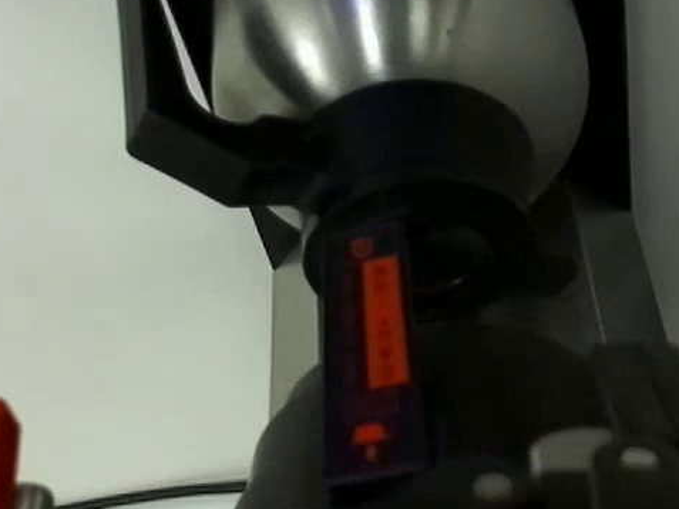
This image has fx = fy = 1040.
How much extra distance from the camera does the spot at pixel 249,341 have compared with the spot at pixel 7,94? approx. 160 mm
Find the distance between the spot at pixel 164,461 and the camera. approx. 858 mm
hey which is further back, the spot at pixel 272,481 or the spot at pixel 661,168 the spot at pixel 661,168
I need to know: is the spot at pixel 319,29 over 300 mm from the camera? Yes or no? yes
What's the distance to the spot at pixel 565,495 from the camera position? approx. 125 mm
